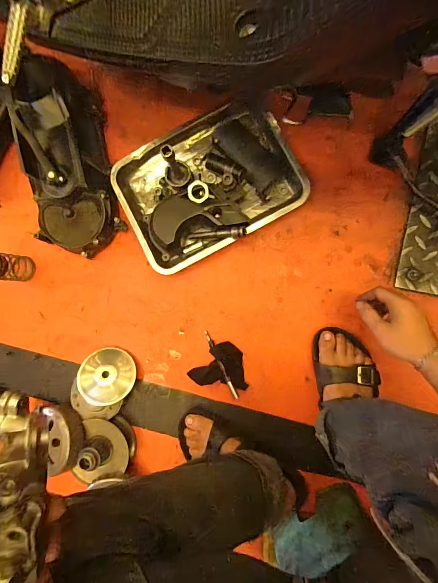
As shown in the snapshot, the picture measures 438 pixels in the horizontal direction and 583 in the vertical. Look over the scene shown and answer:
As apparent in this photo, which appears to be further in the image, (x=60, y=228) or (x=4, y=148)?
(x=4, y=148)

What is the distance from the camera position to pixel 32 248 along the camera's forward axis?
2.333 feet

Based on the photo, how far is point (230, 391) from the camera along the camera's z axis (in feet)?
1.98

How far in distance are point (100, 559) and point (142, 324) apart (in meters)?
0.41

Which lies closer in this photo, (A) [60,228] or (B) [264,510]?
(B) [264,510]

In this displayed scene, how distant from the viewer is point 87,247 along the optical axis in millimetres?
630

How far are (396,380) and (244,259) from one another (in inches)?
14.82

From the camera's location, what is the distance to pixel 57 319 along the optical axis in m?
0.68

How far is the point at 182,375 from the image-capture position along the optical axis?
635mm

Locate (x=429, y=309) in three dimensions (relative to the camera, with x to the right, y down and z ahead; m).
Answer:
(0.412, 0.034, 0.585)

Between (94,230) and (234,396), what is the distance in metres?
0.43

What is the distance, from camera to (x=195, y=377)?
629 millimetres

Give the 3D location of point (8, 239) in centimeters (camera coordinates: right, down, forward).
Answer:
(-49.9, -12.3, 71.0)

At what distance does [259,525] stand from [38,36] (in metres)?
0.77

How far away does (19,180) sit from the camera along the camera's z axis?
715 mm

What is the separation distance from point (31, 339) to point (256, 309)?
20.24 inches

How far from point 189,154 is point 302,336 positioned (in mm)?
448

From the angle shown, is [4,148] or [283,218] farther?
[4,148]

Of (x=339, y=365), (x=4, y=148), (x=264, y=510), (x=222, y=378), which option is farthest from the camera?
(x=4, y=148)

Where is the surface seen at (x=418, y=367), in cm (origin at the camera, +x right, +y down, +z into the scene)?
(27.1, 10.3, 40.7)

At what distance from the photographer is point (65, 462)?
1.881ft

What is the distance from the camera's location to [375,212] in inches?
23.36

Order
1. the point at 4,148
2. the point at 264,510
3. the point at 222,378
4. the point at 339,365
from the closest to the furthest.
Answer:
the point at 264,510, the point at 339,365, the point at 222,378, the point at 4,148
